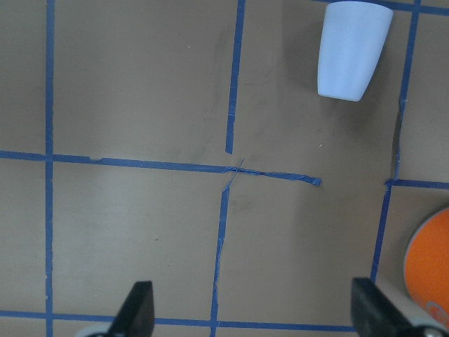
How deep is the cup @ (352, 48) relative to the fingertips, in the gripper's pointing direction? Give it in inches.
The cup @ (352, 48): 9.3 in.
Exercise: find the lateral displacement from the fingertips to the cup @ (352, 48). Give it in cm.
It comes to 13.2 cm right.
